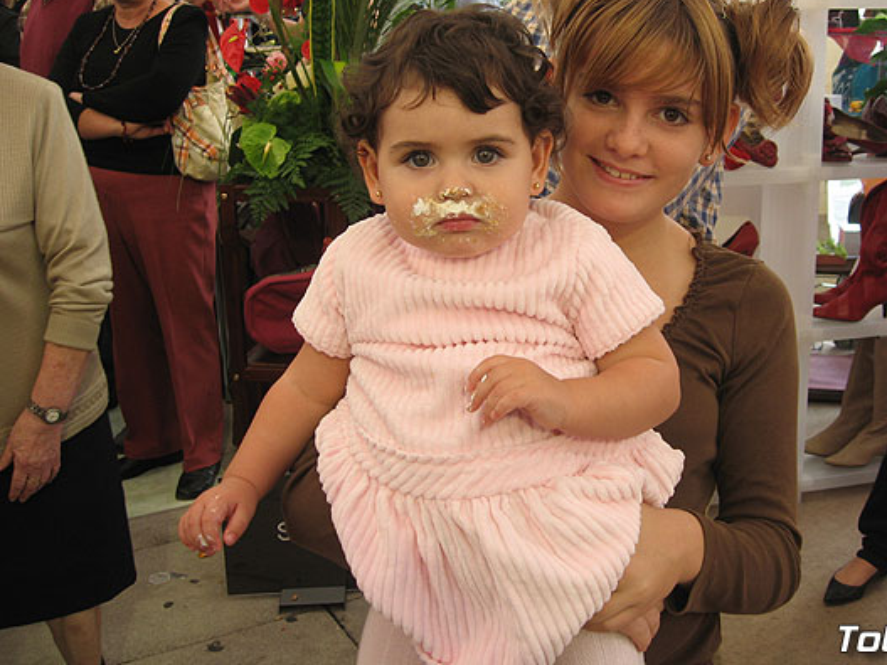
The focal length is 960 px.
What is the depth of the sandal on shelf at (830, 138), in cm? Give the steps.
Edge pixels: (827, 98), (827, 162)
True span: about 20.7 cm
Span in the image = 162 - 98 = 64 px
Depth = focal length * true span / span in the image = 960 * 20.7 / 64 = 310.5 cm
